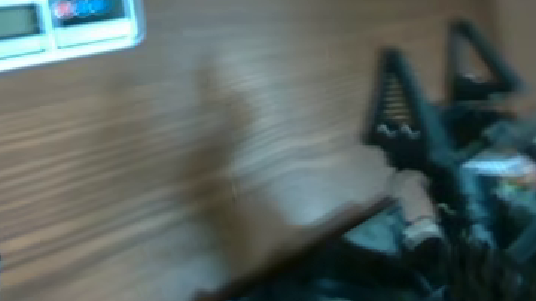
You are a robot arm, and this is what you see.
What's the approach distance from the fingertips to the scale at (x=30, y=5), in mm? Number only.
284
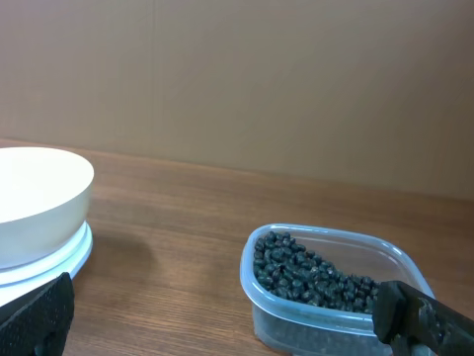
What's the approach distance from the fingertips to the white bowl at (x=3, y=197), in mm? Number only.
251
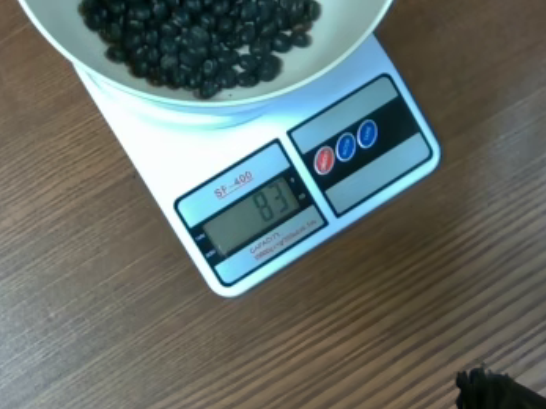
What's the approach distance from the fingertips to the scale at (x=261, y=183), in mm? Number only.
187
